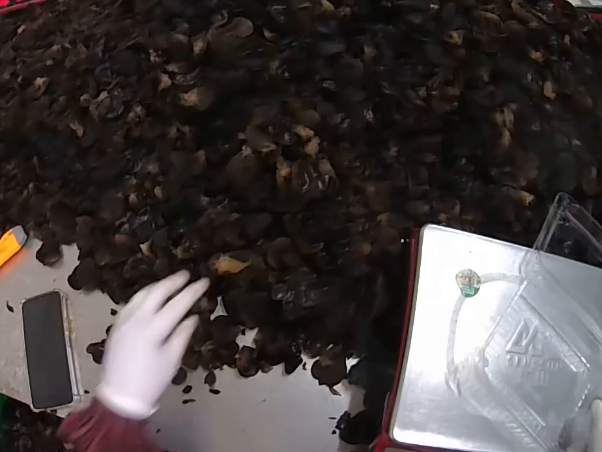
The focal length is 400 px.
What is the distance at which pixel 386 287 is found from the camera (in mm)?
450

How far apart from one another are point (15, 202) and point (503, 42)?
0.77 m

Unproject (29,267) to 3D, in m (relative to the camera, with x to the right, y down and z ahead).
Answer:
(-0.407, 0.054, 0.503)

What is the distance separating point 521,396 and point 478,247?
16.1cm

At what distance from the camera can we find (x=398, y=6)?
1.496 feet

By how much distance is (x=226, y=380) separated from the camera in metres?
0.45

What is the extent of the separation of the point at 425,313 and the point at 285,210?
200 mm

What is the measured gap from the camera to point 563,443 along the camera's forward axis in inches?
12.17

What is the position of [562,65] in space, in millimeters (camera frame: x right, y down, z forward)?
(382, -236, 449)

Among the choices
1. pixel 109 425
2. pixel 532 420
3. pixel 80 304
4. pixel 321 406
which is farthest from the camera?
pixel 80 304

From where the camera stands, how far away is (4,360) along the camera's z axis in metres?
0.45

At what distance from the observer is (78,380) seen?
17.06 inches

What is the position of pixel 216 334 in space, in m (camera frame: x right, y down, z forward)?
(-0.097, 0.126, 0.446)

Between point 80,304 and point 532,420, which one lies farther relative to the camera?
point 80,304

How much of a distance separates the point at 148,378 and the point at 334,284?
0.23 m

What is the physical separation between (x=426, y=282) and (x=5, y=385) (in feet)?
1.90

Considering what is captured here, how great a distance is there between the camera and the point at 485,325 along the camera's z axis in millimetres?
367

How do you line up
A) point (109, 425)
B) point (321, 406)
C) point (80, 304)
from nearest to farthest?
point (109, 425), point (321, 406), point (80, 304)

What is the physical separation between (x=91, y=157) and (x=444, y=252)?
46.2 cm

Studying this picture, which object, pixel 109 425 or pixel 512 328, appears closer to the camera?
pixel 109 425

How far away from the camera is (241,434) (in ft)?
1.38

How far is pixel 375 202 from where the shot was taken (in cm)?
51.2

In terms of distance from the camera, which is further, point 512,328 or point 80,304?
point 80,304
